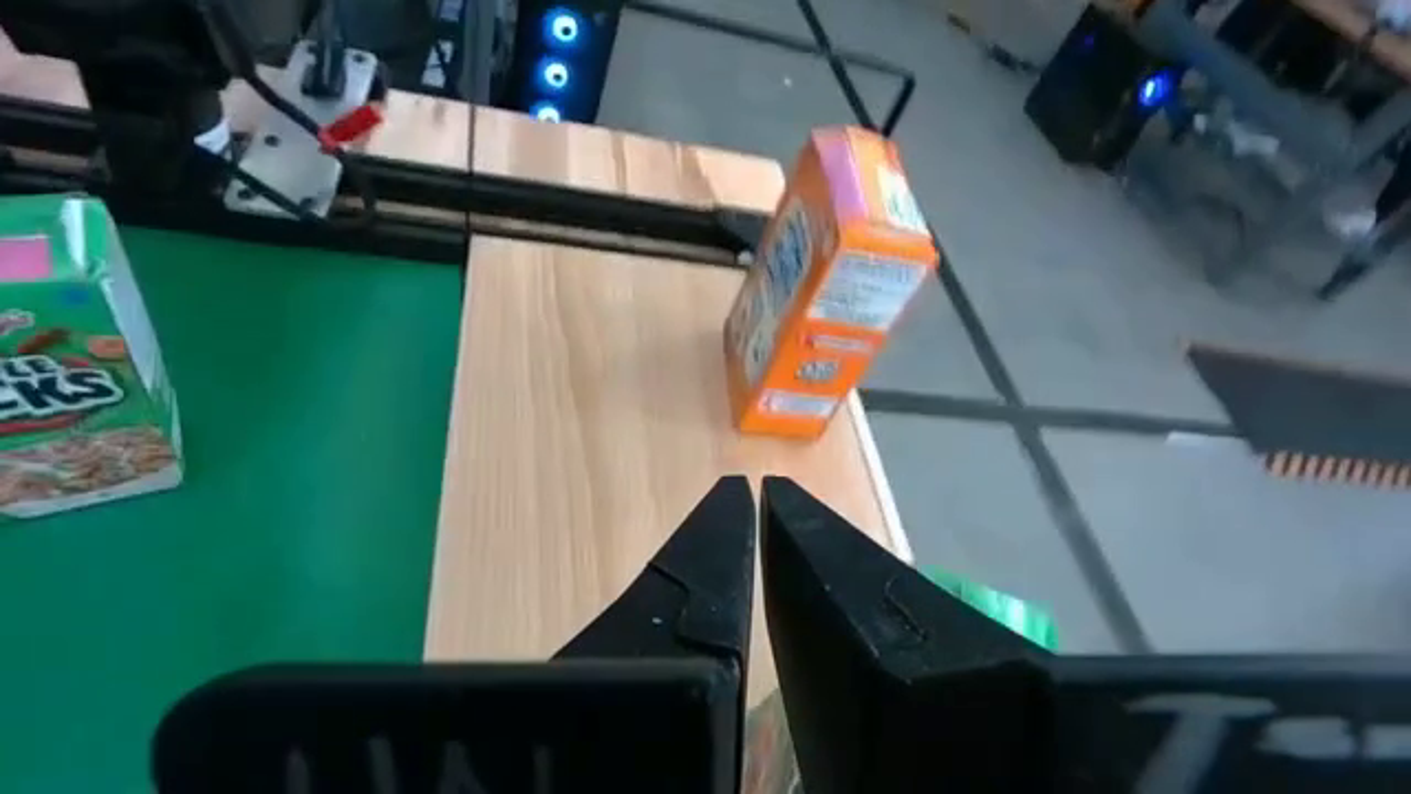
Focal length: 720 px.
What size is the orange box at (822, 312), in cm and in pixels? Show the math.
Actual span ≈ 13.5 cm
Endpoints: (769, 432), (895, 148)
Span in the image = √((895 - 769)² + (432 - 148)²) = 311 px
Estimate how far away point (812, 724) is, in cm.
7.8
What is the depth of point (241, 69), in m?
0.339
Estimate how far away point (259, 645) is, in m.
0.270
